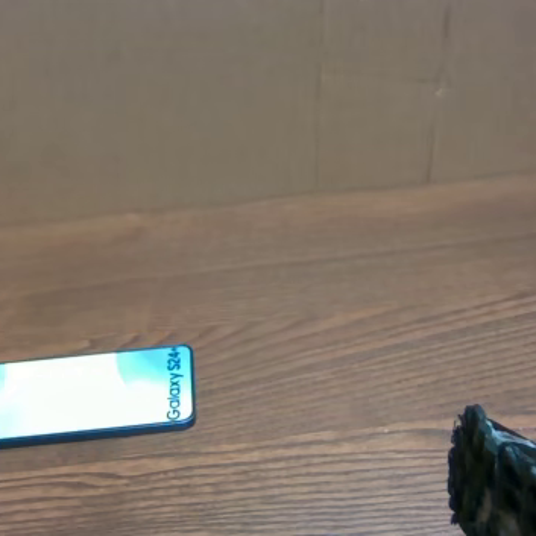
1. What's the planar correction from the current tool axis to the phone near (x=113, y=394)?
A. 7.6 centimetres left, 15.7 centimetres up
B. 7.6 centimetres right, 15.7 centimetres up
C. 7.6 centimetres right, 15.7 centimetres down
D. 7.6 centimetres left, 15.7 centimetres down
D
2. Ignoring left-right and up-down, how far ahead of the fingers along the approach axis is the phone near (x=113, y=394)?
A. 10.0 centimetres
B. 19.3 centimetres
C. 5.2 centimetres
B
